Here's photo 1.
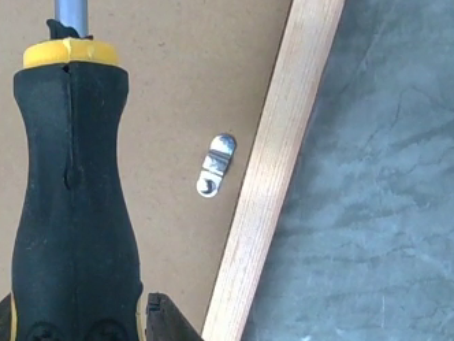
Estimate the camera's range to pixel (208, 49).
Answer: ~20.4 centimetres
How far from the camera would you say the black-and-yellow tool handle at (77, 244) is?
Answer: ~9.6 centimetres
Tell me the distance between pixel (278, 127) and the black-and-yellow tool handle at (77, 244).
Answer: ~12.0 centimetres
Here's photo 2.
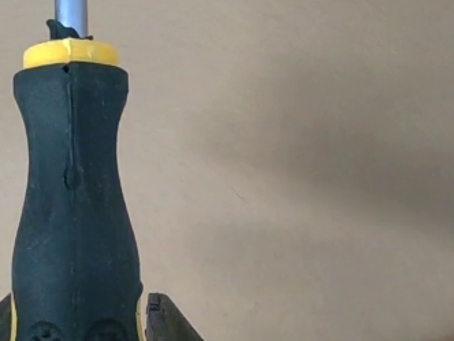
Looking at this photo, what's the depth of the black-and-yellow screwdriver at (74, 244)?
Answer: ~9.6 centimetres
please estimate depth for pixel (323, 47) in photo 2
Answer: ~20.0 centimetres
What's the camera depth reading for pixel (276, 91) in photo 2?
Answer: ~20.7 centimetres
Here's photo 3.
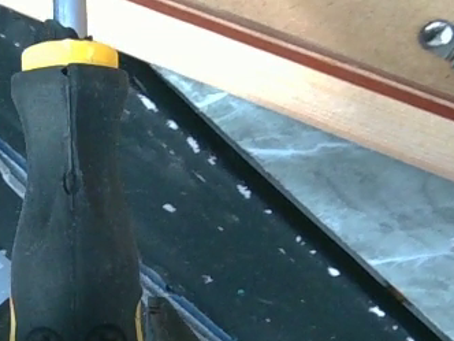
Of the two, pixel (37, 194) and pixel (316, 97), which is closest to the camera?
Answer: Pixel (37, 194)
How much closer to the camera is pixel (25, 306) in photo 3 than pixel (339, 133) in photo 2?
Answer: 11.2 centimetres
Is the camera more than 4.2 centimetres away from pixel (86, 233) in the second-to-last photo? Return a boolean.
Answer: True
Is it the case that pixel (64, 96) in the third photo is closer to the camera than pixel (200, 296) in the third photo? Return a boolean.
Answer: True
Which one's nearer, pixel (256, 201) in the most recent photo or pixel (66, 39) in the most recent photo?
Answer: Pixel (66, 39) in the most recent photo
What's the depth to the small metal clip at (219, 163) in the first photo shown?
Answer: ~21.4 centimetres
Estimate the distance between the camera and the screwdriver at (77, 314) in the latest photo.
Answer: ~9.3 centimetres
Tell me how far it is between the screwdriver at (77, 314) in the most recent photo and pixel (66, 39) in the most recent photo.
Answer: ~5.0 centimetres
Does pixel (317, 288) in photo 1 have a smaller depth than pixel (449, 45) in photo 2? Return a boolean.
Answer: False
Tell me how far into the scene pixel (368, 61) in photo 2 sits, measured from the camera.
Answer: ~20.0 centimetres
